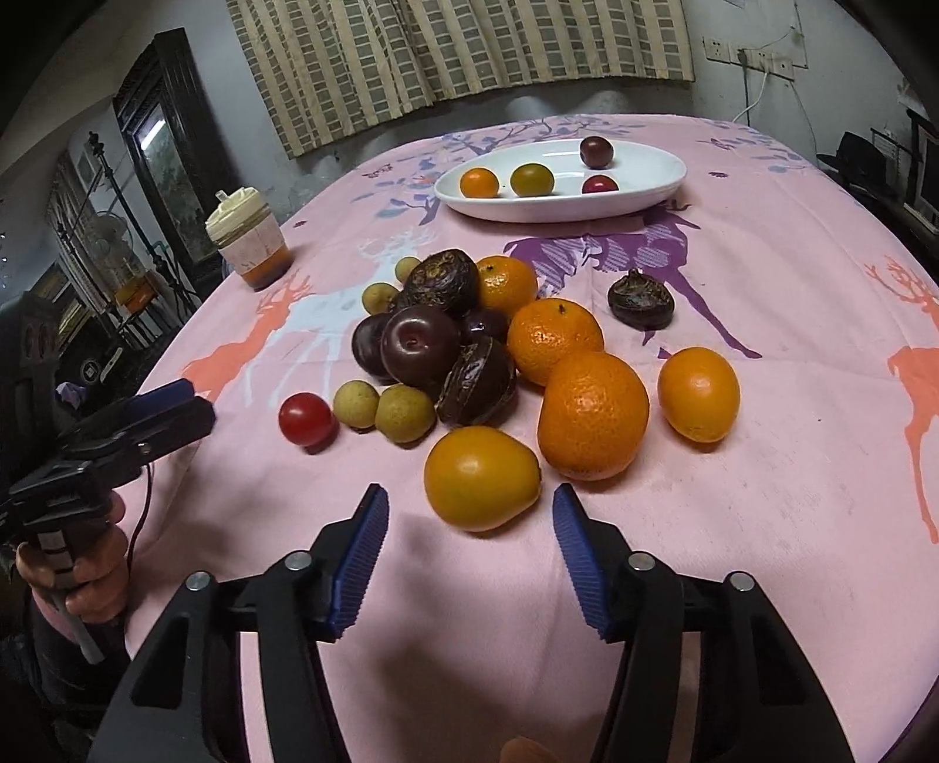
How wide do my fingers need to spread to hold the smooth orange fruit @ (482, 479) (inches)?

roughly 1.5 in

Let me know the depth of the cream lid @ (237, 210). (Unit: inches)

roughly 11.8 in

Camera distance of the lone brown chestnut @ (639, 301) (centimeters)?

roughly 16.7 cm

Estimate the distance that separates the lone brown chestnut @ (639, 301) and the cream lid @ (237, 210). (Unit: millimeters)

roughly 406 mm

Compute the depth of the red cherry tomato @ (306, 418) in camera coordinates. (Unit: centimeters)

roughly 16.8 cm

